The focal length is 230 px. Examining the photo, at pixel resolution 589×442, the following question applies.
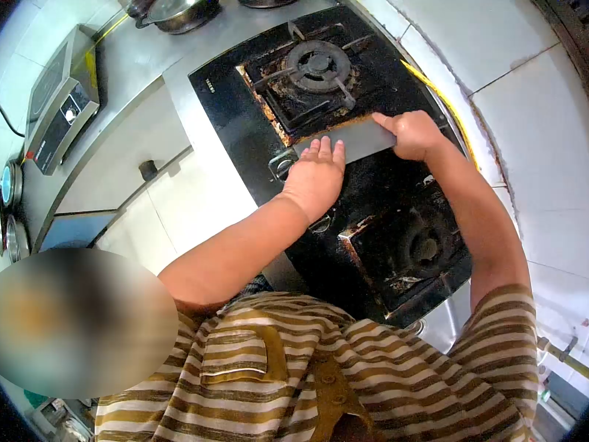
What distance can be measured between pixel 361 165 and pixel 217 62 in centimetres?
38.6

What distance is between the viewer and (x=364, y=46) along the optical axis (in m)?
0.380

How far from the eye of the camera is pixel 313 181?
0.998ft

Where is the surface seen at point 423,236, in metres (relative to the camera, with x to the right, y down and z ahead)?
(0.250, 0.033, 0.389)

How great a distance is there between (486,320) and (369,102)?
0.423m

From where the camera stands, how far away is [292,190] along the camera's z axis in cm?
30.9

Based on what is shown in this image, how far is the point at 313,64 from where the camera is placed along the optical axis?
35.9 centimetres

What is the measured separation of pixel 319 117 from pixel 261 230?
24.9 centimetres

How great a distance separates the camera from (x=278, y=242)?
11.25 inches

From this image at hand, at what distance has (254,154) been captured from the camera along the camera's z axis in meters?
0.406

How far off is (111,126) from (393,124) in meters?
0.817

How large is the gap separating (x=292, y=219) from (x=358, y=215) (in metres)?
0.163

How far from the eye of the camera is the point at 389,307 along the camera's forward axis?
1.383ft

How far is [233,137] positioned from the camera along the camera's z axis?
0.406 m

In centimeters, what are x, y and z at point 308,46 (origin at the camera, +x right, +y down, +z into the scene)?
(2.6, -34.8, 35.6)

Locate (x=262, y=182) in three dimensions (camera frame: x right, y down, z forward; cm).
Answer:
(-5.9, -7.0, 41.1)

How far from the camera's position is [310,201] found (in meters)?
0.307
